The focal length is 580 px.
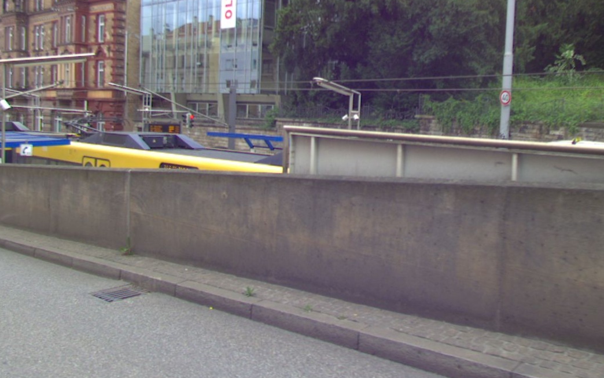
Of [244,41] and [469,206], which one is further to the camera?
[244,41]

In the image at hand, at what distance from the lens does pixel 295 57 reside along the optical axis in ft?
105

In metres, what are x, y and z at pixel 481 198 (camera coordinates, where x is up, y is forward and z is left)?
(-0.07, 4.11, -1.29)

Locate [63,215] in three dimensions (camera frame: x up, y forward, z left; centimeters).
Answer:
(-36, 867, 346)

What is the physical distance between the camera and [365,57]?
29687mm

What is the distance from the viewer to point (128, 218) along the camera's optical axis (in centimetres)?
742

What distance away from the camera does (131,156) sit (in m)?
13.6

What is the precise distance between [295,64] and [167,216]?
2656cm

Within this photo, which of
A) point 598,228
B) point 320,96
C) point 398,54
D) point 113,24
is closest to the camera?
point 598,228

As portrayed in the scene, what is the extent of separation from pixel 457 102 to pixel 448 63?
2.20 metres

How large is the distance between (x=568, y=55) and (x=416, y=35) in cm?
780

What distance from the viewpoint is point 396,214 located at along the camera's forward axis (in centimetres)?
459

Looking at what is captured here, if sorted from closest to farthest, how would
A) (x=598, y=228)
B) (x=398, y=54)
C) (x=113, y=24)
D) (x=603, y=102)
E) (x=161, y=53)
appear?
1. (x=598, y=228)
2. (x=603, y=102)
3. (x=398, y=54)
4. (x=161, y=53)
5. (x=113, y=24)

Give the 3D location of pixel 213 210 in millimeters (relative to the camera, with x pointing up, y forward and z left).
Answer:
(-223, 6245, 934)

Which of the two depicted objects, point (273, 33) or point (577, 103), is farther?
point (273, 33)

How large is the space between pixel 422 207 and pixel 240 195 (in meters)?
2.16

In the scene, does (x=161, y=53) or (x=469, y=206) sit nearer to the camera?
(x=469, y=206)

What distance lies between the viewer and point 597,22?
30172 mm

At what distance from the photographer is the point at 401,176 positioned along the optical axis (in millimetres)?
4594

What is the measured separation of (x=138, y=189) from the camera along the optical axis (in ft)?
23.7

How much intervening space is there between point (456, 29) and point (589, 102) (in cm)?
624

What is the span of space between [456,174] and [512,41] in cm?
2095

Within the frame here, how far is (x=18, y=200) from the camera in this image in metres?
9.89
